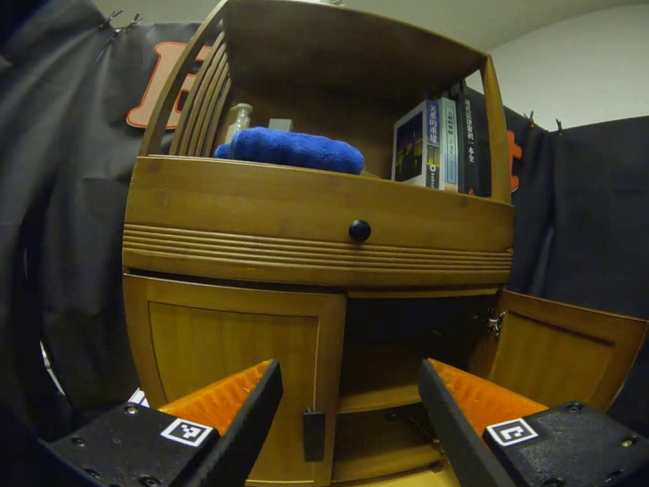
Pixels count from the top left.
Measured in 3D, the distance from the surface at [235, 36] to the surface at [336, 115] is 0.36 m.
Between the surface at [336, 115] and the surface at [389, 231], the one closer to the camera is the surface at [389, 231].
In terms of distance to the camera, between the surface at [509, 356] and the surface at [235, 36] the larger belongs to the surface at [235, 36].
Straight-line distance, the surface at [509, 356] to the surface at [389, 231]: 0.28 m.
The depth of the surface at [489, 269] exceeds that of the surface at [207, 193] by 0.06 m.
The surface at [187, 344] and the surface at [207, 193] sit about 0.20 m from each other.
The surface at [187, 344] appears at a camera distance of 0.30 m.
